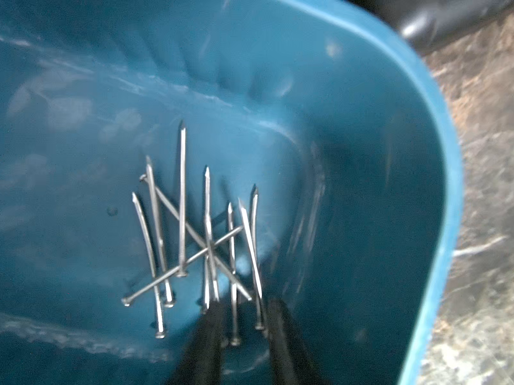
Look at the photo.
> Work out how far left or right the nail at 160,333 is from the claw. Report lengths in cm.
4.7 left
> How far does the hand need to go straight ahead to be even with the nail at 160,333 in cm? Digits only.
1.0
